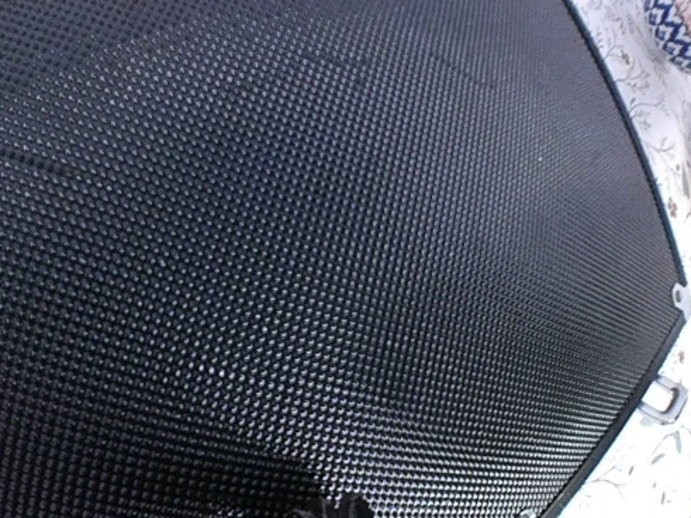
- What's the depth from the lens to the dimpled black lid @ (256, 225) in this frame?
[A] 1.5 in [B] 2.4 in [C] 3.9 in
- [C] 3.9 in
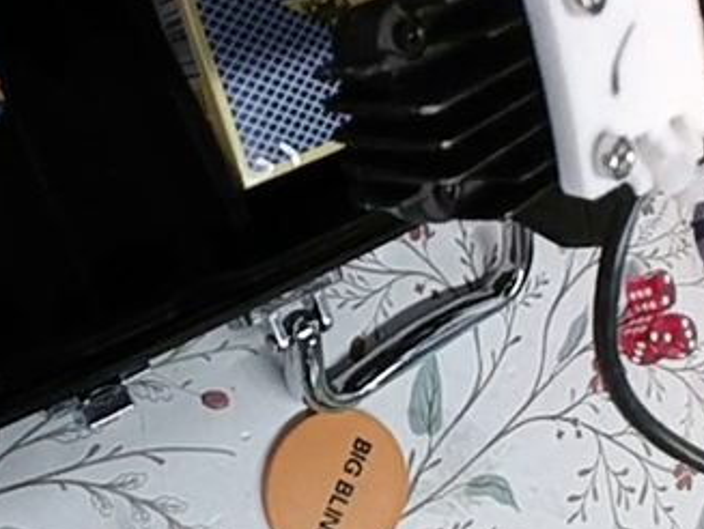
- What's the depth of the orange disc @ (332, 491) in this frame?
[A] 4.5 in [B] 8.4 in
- [B] 8.4 in
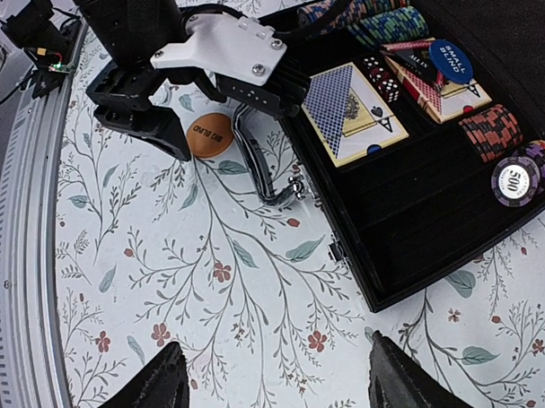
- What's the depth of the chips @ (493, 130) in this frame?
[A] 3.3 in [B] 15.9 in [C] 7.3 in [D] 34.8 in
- [C] 7.3 in
